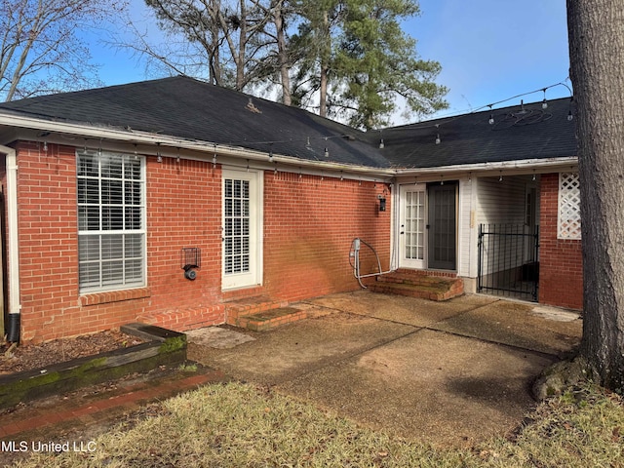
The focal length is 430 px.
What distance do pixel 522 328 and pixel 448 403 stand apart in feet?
10.8

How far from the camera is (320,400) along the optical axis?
3.82m

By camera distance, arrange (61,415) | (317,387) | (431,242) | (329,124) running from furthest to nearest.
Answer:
(329,124)
(431,242)
(317,387)
(61,415)

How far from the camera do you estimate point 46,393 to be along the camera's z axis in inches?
149

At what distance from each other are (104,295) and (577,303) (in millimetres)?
7744

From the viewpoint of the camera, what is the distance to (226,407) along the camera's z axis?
3.57 meters

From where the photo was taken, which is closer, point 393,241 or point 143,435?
point 143,435

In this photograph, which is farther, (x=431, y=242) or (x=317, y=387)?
(x=431, y=242)

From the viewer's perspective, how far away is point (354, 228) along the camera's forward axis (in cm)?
962

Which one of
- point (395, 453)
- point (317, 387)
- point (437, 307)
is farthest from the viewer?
point (437, 307)

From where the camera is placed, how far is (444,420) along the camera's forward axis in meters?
3.45

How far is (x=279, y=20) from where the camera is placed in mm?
20172

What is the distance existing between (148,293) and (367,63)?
16.3 meters

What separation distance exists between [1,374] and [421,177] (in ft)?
28.1

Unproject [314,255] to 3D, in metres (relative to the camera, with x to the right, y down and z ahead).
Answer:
(0.05, 0.44, 8.63)

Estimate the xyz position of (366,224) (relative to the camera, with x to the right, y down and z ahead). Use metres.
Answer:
(1.25, -0.21, 9.91)

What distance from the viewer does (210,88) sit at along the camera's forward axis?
32.1 ft

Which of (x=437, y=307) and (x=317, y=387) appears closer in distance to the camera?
(x=317, y=387)

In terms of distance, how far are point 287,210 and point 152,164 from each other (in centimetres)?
278

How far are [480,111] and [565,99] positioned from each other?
7.11 feet

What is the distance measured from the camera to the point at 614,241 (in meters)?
3.65

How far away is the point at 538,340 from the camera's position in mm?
5781

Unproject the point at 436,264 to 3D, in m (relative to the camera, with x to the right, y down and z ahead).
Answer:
(2.88, 0.71, 9.95)
